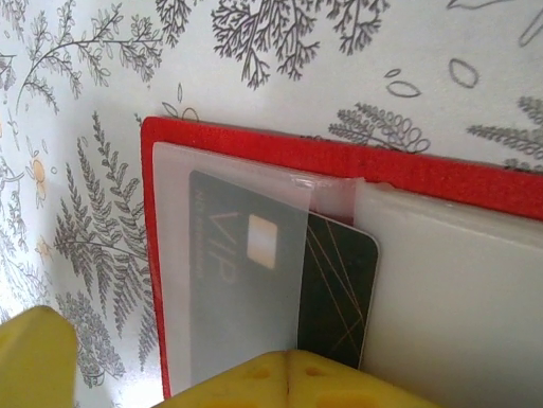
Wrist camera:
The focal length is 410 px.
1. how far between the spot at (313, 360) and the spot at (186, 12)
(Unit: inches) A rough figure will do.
Estimated: 4 inches.
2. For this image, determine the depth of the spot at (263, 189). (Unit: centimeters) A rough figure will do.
Around 9 centimeters.
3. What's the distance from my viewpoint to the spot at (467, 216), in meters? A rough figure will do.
About 0.06 meters from the camera.
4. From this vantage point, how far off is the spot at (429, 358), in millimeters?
The spot at (429, 358) sits about 74 millimeters away.
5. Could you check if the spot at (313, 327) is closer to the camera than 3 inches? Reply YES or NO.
NO
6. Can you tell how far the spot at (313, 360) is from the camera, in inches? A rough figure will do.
Approximately 3 inches.
